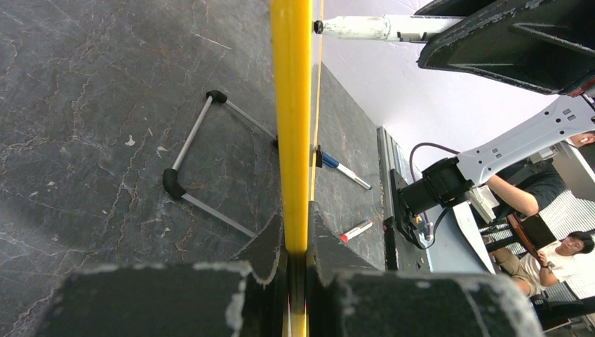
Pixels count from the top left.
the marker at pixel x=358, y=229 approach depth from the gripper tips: 0.129 m
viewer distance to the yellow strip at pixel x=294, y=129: 0.060 m
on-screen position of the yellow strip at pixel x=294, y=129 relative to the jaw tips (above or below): Above
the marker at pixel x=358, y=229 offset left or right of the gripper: Right 0.082 m
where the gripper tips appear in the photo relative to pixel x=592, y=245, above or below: Above
